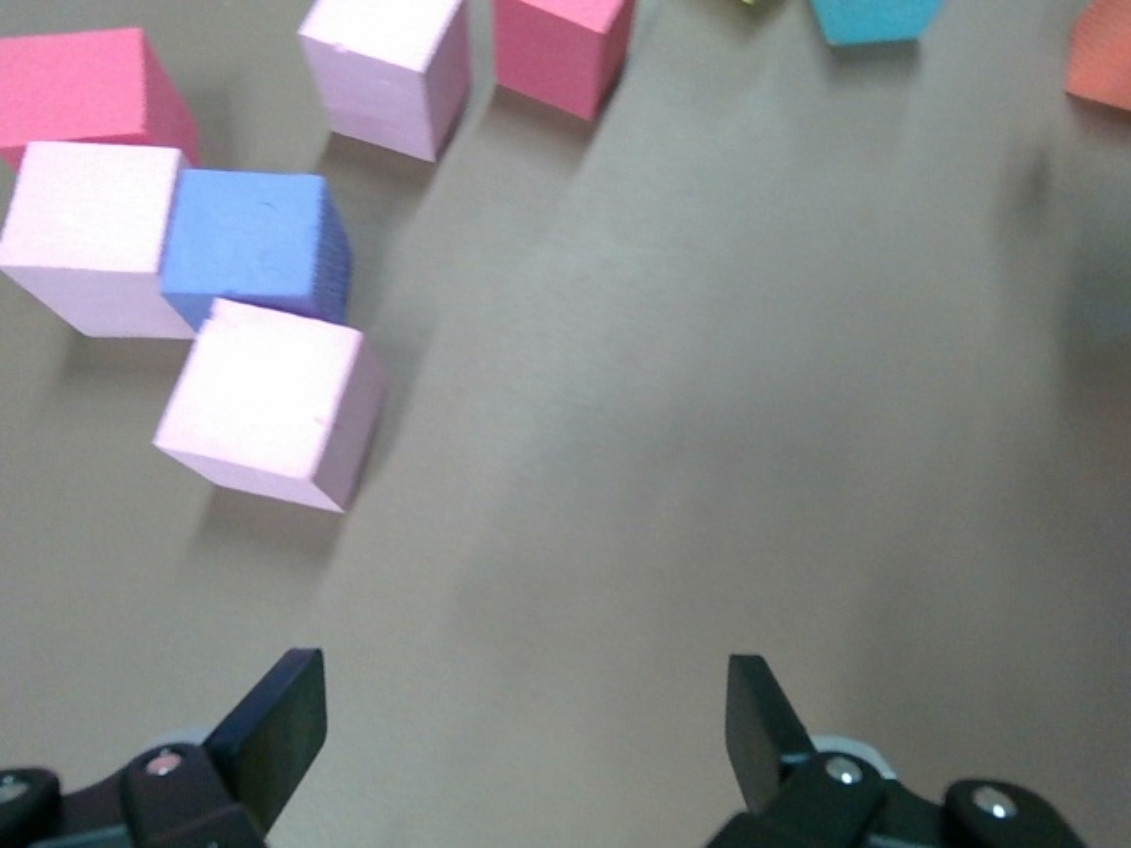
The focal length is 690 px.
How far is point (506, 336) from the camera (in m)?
0.34
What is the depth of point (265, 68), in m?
0.38
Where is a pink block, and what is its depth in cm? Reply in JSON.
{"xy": [273, 407], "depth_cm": 26.0}
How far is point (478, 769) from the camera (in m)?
0.28
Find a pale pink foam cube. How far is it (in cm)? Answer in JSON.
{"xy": [391, 60], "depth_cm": 30.9}
